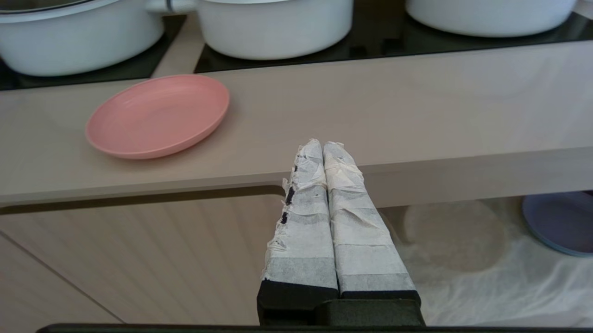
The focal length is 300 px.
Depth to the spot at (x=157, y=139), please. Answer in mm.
413 millimeters
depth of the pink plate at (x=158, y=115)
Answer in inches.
18.0 inches
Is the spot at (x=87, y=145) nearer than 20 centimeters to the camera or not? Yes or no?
No
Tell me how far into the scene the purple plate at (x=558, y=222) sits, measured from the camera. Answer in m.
0.726 meters
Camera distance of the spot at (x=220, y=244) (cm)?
45.2 centimeters
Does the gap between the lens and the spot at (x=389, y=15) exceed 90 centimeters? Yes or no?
No
